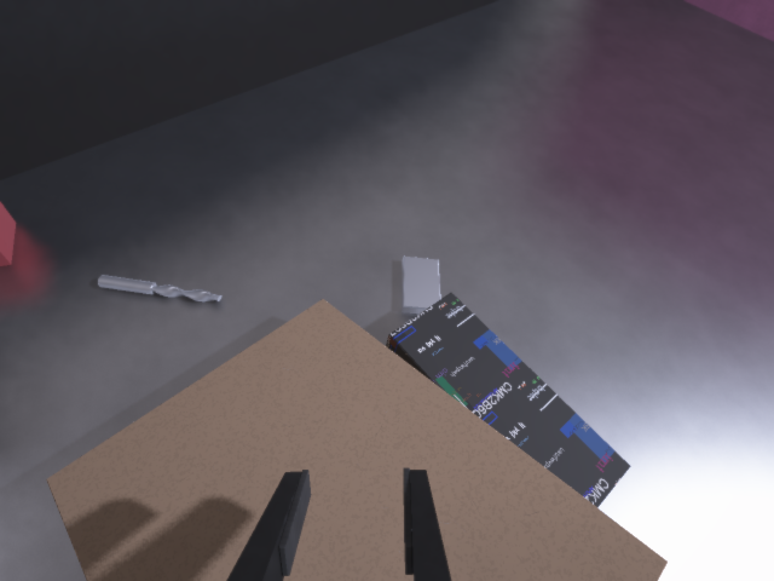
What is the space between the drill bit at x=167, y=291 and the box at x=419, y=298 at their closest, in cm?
14 cm
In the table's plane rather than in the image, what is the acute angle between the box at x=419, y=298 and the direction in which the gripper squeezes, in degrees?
89°
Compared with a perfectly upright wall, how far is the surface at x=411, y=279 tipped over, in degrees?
90°
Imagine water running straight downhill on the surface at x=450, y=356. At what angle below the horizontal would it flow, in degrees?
0°
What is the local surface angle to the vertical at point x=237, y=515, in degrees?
74°
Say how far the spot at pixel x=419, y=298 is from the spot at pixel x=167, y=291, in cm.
18 cm
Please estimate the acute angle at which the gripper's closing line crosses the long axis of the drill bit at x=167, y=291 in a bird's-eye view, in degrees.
5°
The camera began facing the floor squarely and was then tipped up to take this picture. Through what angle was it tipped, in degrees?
36°
